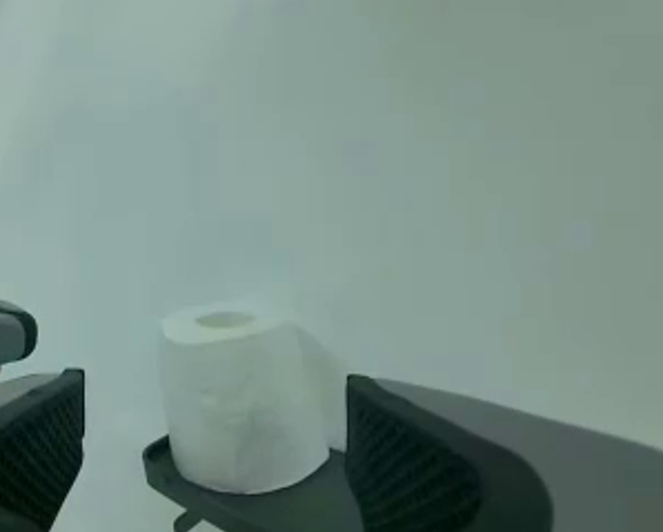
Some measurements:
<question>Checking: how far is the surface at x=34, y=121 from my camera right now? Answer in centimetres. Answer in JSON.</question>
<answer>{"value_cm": 42.8}</answer>
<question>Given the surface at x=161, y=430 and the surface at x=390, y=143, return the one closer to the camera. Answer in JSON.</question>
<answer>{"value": "surface at x=390, y=143"}</answer>
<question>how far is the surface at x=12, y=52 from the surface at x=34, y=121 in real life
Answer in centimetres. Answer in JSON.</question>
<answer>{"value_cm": 35.3}</answer>
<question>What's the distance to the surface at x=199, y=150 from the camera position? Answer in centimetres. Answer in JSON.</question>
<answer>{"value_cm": 29.2}</answer>
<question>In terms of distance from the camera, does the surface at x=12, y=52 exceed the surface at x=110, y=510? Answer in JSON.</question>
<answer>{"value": true}</answer>
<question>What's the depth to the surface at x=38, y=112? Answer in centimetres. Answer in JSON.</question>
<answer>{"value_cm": 42.0}</answer>
